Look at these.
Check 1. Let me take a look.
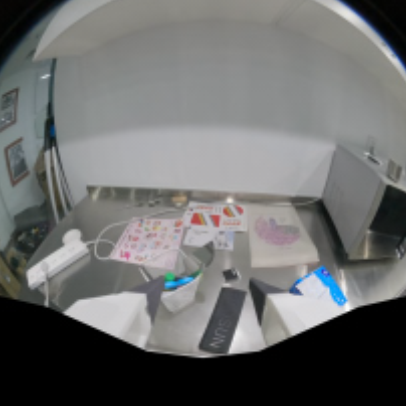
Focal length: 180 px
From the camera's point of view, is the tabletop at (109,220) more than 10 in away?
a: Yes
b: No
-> a
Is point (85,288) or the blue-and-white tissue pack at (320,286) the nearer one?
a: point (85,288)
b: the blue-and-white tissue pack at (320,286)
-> b
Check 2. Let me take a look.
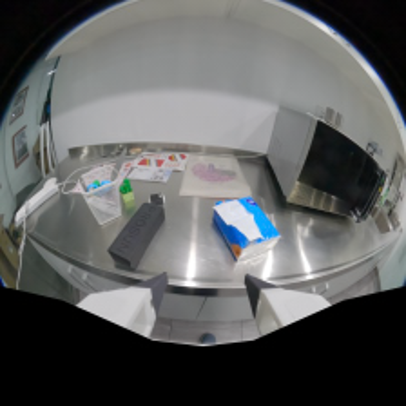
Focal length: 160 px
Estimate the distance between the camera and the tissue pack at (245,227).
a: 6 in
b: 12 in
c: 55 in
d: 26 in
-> b
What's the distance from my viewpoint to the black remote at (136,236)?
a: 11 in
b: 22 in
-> a
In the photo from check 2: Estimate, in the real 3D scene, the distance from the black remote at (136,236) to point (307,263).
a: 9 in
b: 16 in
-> b
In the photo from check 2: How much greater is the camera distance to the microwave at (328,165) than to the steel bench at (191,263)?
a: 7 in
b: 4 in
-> a
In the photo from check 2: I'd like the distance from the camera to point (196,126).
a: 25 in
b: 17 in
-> a
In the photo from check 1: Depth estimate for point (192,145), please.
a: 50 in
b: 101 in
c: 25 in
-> c
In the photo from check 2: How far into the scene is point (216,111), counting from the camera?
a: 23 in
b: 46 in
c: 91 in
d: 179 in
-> a
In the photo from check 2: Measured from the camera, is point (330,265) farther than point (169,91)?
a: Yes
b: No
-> b
